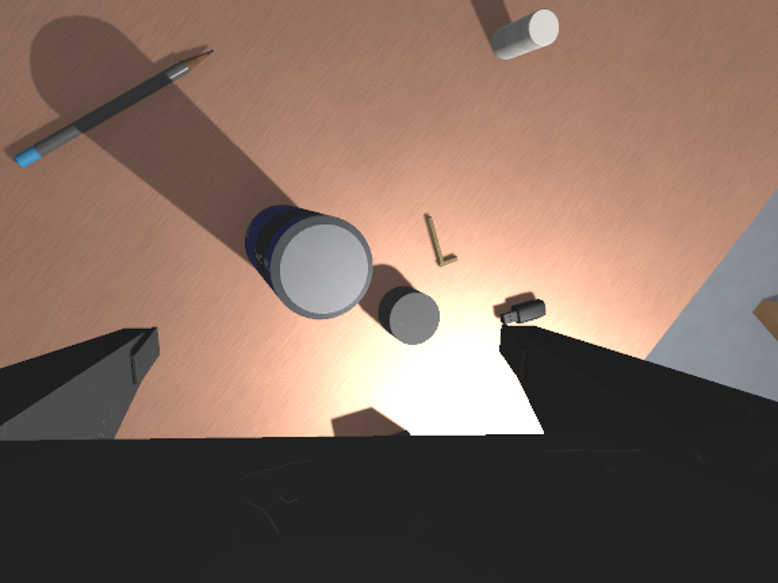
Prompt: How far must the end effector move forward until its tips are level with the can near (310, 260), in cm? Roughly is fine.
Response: 14 cm.

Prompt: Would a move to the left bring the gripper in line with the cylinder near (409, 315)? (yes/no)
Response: No.

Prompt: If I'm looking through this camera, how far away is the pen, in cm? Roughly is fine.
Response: 37 cm.

